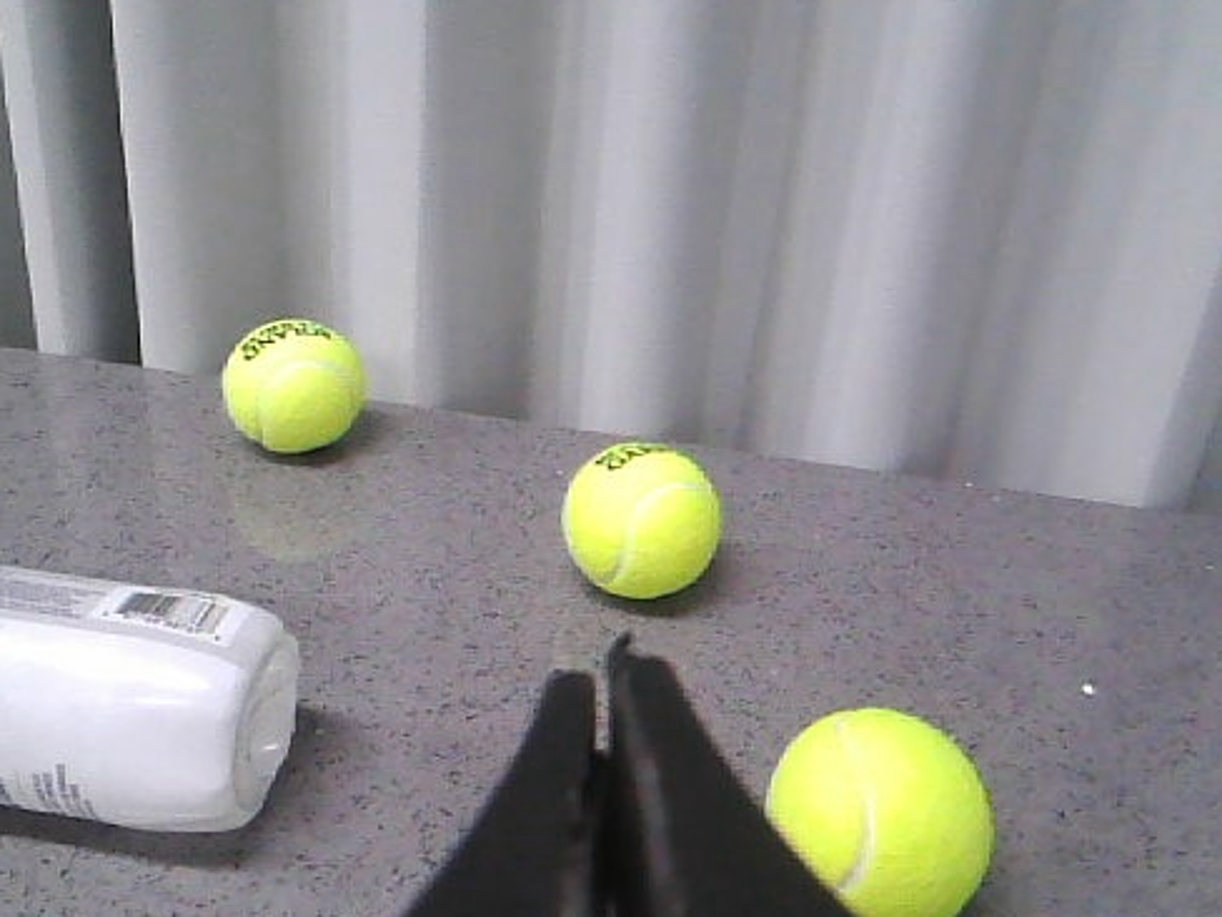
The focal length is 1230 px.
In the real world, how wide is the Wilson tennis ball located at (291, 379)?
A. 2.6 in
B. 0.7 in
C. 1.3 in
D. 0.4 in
A
